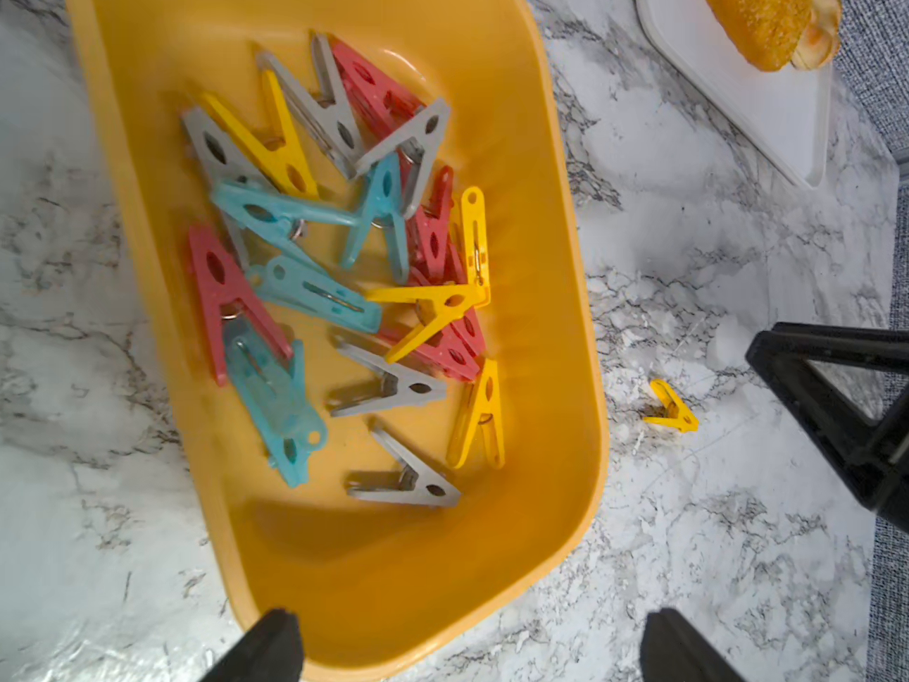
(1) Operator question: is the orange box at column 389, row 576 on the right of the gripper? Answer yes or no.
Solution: No.
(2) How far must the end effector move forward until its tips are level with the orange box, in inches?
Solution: 3.1
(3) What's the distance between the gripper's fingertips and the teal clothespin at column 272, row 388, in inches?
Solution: 4.7
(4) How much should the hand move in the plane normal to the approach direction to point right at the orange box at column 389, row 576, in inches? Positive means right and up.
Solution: -1.2, -3.1
